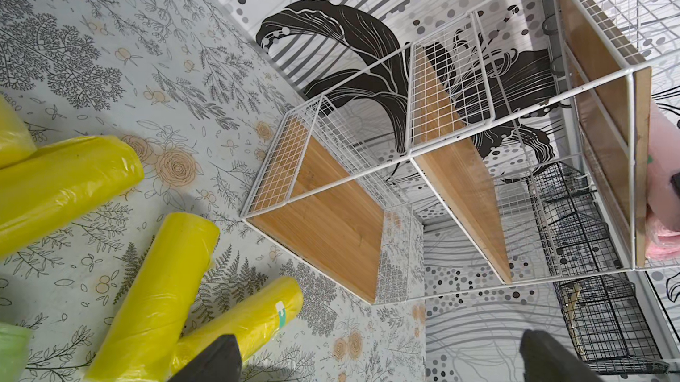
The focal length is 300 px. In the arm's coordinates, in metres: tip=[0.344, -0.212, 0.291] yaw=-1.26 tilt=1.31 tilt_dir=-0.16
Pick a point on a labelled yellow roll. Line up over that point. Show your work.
Labelled yellow roll: at (254, 320)
Where the gripper would land: (44, 365)
Error right in the picture ≈ 0.134 m
Error up in the picture ≈ 0.040 m
Picture right, in the arm's axes = (cos(yaw), sin(yaw)) = (cos(-1.26), sin(-1.26)) = (0.306, -0.952)
Picture up, in the arm's axes = (-sin(yaw), cos(yaw)) = (0.952, 0.306)
Move = error right · picture right + error up · picture up = 0.134 · (0.306, -0.952) + 0.040 · (0.952, 0.306) = (0.079, -0.115) m
Target = tip + move = (0.344, -0.212) + (0.079, -0.115) = (0.423, -0.327) m
Length of the move = √(0.079² + (-0.115)²) = 0.140 m
Lined up to begin with (within 0.02 m)? 0.140 ≥ 0.02, so no
